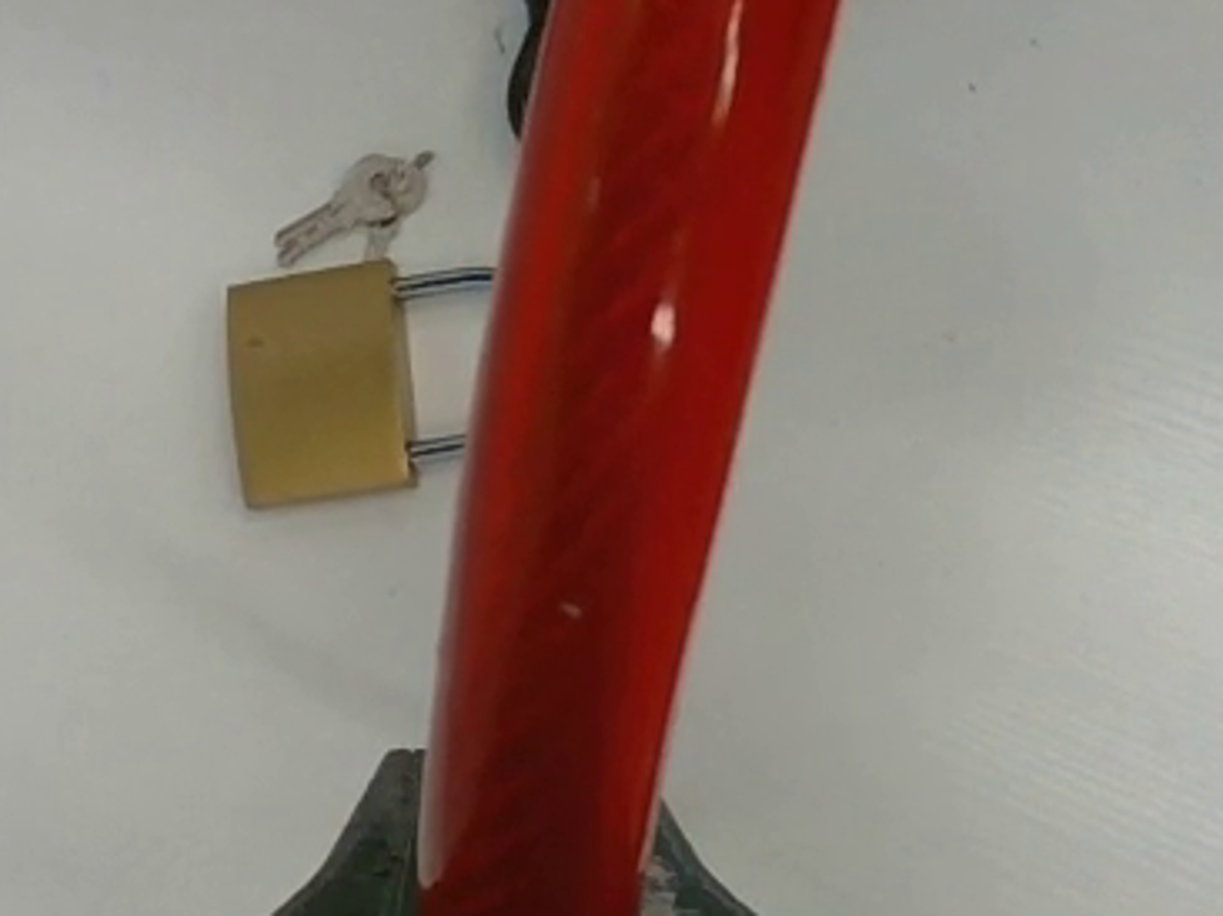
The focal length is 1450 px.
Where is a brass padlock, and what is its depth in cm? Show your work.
Location: (315, 335)
Edges: (353, 266), (375, 489)
Span in pixels = sqrt((375 - 353)**2 + (489 - 266)**2) = 224 px
Physical span ~ 6.6 cm
Distance = focal length * physical span / span in pixels = 1450 * 6.6 / 224 = 42.7 cm
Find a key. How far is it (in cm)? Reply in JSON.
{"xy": [385, 178], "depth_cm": 42.9}
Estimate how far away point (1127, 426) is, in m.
0.383
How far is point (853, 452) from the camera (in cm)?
39.6
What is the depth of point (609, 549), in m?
0.078
